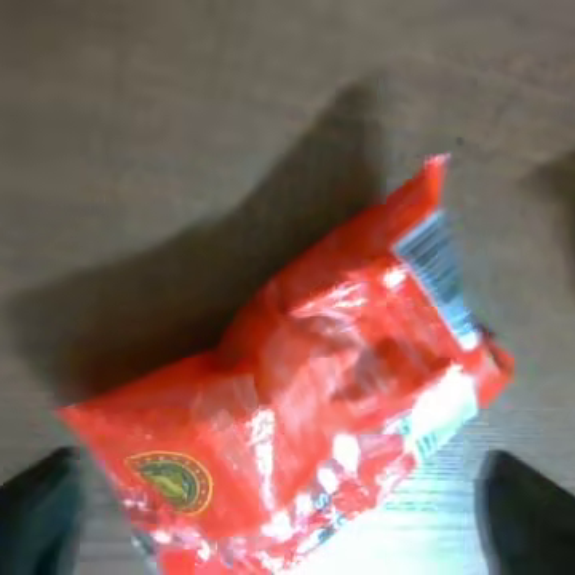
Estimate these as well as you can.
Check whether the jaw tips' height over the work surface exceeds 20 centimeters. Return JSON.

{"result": false}

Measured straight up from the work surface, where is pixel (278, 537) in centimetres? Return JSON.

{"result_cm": 3.5}

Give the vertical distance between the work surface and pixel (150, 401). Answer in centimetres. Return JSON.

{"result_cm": 2.3}

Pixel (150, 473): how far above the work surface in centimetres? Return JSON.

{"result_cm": 2.8}

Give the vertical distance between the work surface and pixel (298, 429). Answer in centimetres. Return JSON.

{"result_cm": 3.5}

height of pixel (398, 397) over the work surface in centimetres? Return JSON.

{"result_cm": 3.6}

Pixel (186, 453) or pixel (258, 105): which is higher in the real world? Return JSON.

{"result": "pixel (186, 453)"}

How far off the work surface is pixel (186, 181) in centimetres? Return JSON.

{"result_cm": 0.0}

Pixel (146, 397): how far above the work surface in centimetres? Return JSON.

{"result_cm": 2.2}

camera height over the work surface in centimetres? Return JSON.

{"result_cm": 17.1}

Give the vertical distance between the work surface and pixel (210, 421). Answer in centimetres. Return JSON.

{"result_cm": 3.3}

